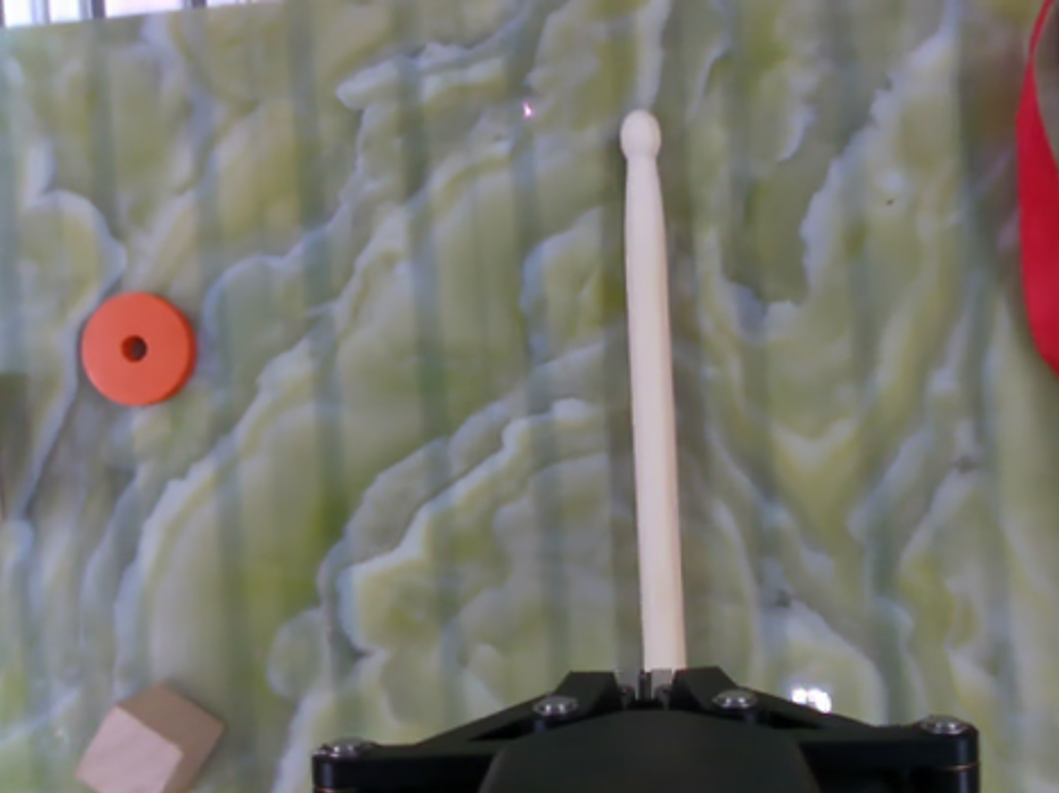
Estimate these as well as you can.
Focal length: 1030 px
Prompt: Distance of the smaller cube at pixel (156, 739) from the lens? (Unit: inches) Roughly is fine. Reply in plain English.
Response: Roughly 14 in from the viewpoint.

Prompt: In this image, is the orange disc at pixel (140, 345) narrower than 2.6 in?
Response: yes

